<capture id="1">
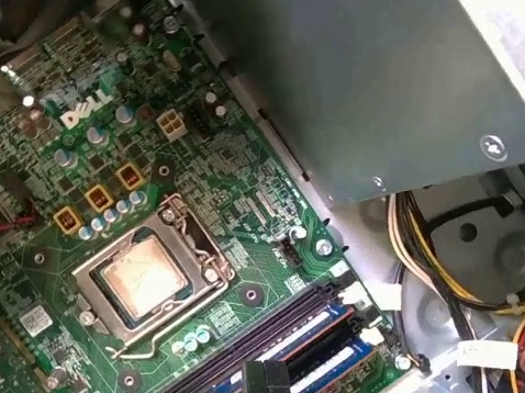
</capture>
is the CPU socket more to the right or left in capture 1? left
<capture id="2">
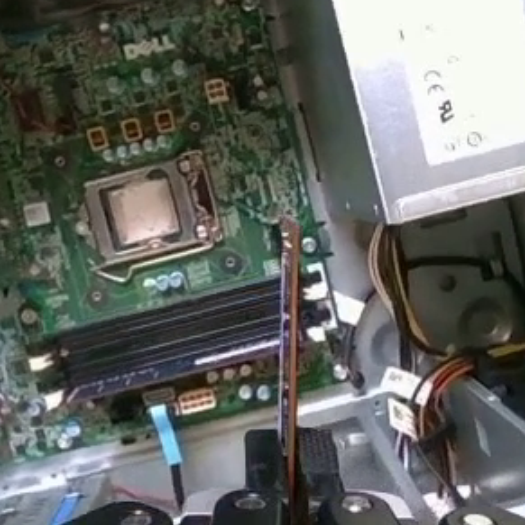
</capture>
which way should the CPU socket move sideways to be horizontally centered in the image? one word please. right
